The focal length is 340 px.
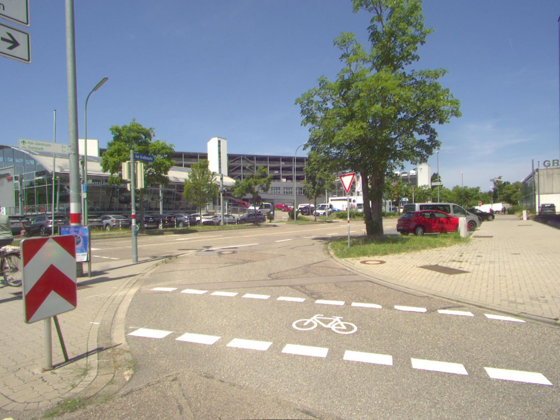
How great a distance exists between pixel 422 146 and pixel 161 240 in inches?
579

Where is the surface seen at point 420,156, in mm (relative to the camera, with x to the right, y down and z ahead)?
(6500, -2385, 16001)

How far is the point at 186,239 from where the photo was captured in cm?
2079

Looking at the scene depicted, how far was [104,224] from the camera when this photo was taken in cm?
2918

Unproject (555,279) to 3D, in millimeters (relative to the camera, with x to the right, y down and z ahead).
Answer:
(5995, 1455, 7494)

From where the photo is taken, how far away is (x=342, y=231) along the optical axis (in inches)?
1107

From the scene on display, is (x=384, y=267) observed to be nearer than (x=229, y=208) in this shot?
Yes

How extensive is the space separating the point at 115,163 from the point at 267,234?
436 inches

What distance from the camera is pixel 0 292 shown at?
22.4ft

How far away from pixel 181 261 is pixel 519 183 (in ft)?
282

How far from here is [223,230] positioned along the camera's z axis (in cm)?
3034

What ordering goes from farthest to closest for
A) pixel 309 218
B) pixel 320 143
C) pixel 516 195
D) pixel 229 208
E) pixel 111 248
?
pixel 516 195, pixel 229 208, pixel 309 218, pixel 320 143, pixel 111 248

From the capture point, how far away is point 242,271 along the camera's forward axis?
9.23 metres

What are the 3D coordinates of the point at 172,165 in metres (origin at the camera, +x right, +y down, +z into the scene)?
(-8.72, -3.44, 27.74)

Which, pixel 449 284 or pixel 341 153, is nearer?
pixel 449 284

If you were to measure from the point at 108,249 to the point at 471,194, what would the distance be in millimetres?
72108

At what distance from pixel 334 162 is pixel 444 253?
5.51 m

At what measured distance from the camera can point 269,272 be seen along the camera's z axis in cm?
915

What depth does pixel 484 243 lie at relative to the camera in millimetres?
14398

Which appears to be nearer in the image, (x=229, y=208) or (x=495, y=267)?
(x=495, y=267)

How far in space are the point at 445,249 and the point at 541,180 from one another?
59.0 meters

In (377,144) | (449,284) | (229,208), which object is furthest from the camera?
(229,208)

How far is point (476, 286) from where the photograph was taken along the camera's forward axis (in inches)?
283
